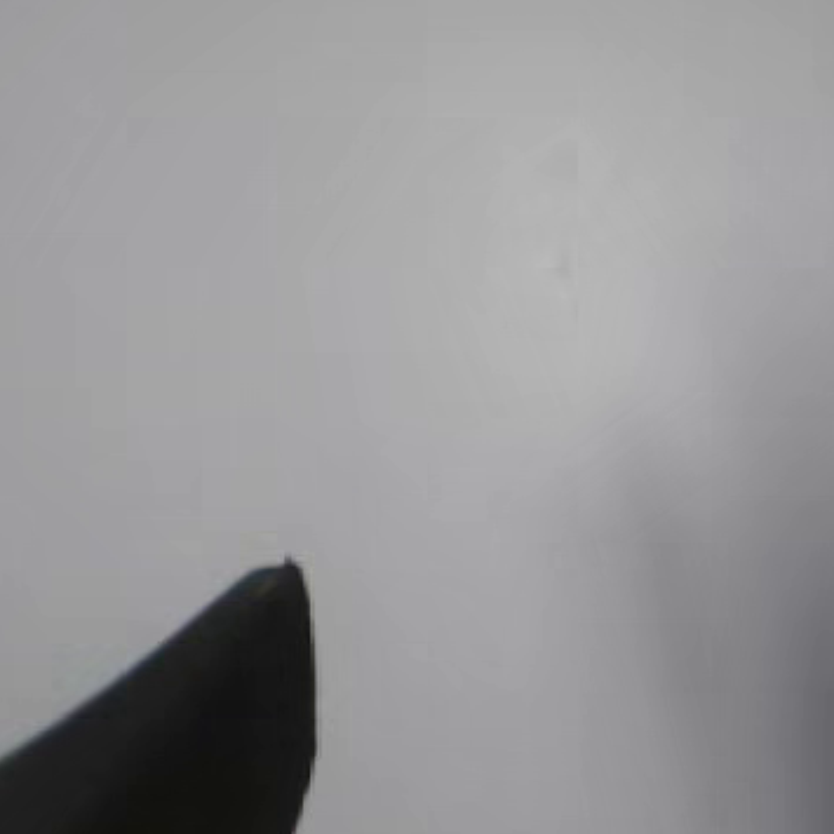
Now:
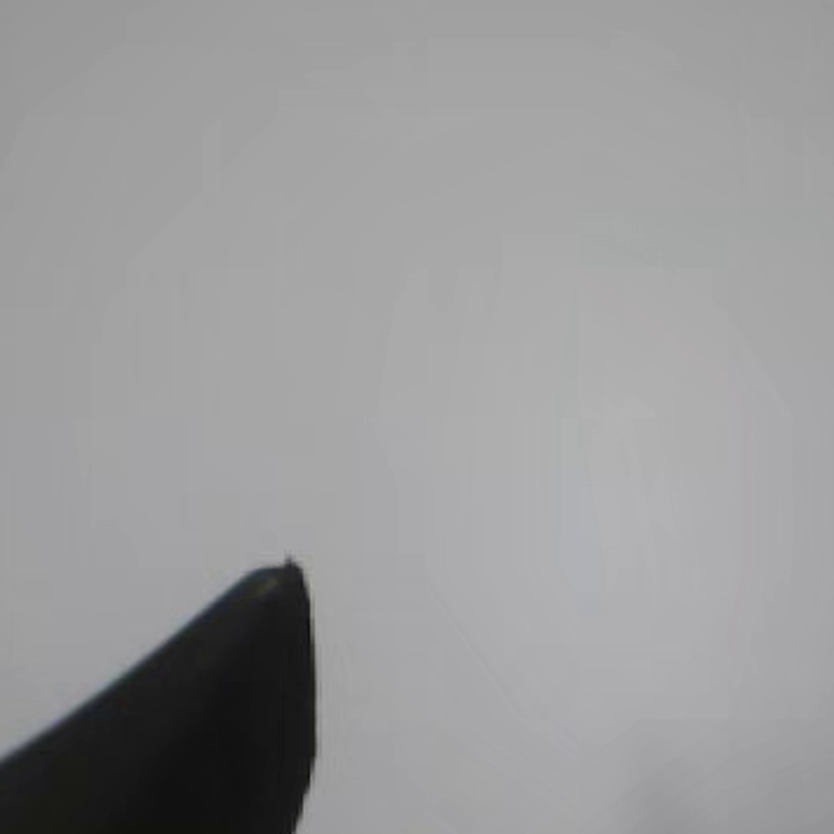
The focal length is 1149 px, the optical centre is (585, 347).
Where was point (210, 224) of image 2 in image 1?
[65, 340]
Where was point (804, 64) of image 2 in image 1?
[714, 87]
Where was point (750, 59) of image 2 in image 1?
[651, 84]
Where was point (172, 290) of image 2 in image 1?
[41, 422]
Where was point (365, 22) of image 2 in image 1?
[192, 62]
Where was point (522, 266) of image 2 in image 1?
[420, 368]
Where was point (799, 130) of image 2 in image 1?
[714, 176]
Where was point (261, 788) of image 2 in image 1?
on the gripper
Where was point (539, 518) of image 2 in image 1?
[473, 654]
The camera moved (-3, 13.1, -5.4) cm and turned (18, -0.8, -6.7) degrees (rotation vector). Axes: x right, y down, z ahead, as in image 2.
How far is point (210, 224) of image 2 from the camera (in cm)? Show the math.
Same point in image 1: (65, 340)
Lens distortion: small
Corrected for the turn = (65, 340) rotated by (-18, 0.8, 6.7) degrees = (47, 647)
Shift in y = 647 - 224 = 423 px
Pixels from centre = 647 - 347 = 300 px
Depth = (focal length * move down - pixels from centre * move ahead) / shift = (1149 * 13.1 - 300 * (-5.4)) / 423 = (15051.9 - (-1620)) / 423 = 16671.9 / 423 = 39.4 cm
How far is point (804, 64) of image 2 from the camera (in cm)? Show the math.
Same point in image 1: (714, 87)
Lens distortion: small
Corrected for the turn = (714, 87) rotated by (-18, 0.8, 6.7) degrees = (736, 469)
Shift in y = 469 - 64 = 405 px
Pixels from centre = 469 - 347 = 122 px
Depth = (focal length * move down - pixels from centre * move ahead) / shift = (1149 * 13.1 - 122 * (-5.4)) / 405 = (15051.9 - (-658.8)) / 405 = 15710.7 / 405 = 38.8 cm
